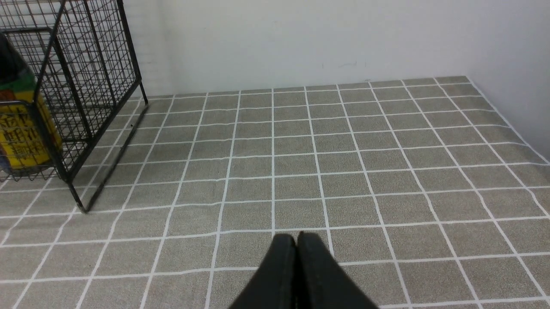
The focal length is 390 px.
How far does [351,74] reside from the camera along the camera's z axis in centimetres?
57.8

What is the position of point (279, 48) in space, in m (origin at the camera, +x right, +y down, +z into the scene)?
(-0.005, -0.160, 0.552)

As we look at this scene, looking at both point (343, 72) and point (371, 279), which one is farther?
point (343, 72)

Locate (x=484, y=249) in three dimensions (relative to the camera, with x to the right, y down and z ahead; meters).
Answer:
(0.160, 0.071, 0.313)

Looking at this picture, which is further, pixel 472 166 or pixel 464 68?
pixel 464 68

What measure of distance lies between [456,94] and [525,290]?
318 millimetres

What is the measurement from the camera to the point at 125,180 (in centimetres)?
41.2

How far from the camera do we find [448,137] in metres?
0.447

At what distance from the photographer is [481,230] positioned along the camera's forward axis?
1.084ft

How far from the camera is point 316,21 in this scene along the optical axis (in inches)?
20.92

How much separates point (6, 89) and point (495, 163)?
45.1cm

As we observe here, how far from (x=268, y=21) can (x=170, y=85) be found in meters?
0.173

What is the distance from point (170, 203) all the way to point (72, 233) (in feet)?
0.287

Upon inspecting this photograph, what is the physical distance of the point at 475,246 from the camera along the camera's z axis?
316 mm

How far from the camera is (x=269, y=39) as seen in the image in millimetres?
545

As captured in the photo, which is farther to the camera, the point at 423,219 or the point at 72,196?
the point at 72,196

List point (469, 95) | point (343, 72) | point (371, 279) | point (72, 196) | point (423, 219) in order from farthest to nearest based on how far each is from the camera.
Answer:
1. point (343, 72)
2. point (469, 95)
3. point (72, 196)
4. point (423, 219)
5. point (371, 279)

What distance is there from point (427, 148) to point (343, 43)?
0.681ft

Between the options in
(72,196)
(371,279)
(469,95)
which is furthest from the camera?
(469,95)

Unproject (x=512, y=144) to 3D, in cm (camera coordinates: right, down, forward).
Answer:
(25.1, -1.9, 42.9)

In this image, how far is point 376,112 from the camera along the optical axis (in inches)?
19.84

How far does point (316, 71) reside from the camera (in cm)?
57.4

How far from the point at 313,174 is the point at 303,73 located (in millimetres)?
223
